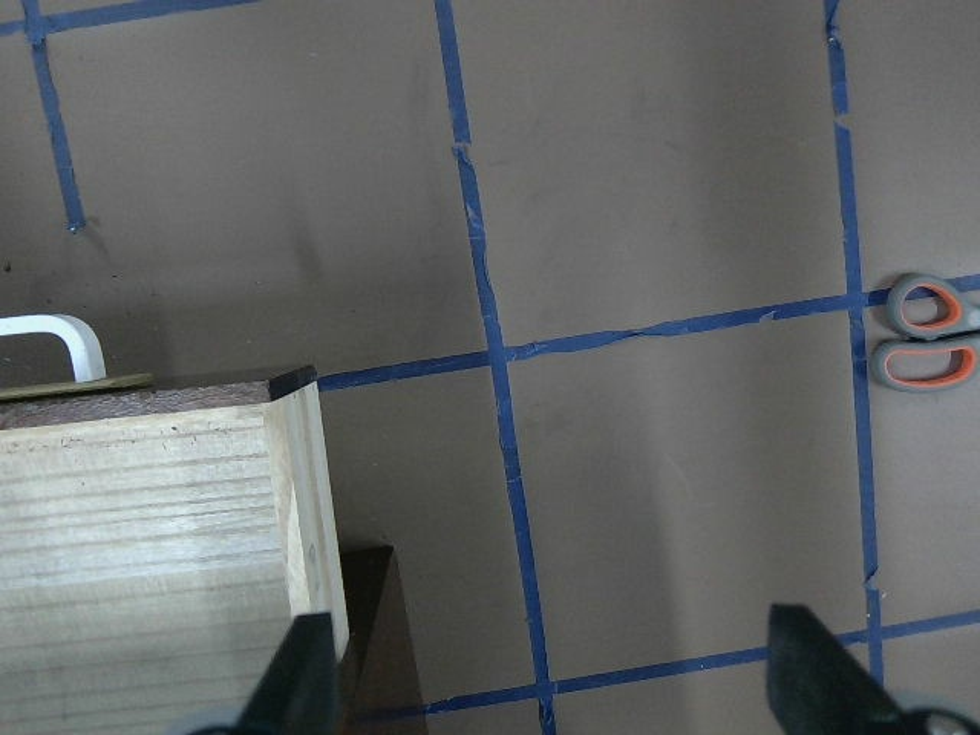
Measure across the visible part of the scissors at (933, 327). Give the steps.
Actual size ~ 7.4 cm
Opposite edges: (916, 391), (946, 282)
Size in pixels = sqrt((946 - 916)**2 + (391 - 282)**2) = 113 px
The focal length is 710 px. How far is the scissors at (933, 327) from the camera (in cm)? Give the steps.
Distance = focal length * actual size / size in pixels = 710 * 7.4 / 113 = 46.5 cm
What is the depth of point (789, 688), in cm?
13.3
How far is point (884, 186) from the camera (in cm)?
45.8
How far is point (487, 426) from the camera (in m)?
0.472
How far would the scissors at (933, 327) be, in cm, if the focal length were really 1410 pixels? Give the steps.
Distance = focal length * actual size / size in pixels = 1410 * 7.4 / 113 = 92.3 cm
